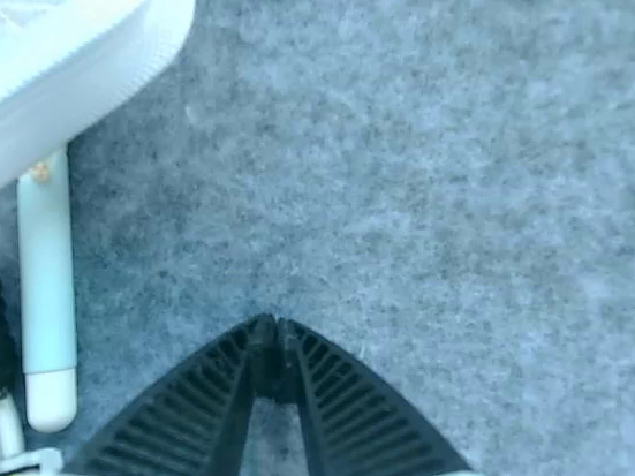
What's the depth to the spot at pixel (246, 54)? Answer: about 13.9 cm
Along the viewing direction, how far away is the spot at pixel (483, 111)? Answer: about 13.2 cm
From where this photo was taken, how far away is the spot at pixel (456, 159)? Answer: about 13.1 cm
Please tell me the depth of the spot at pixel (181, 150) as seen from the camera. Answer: about 13.8 cm
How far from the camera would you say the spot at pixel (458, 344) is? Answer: about 12.8 cm
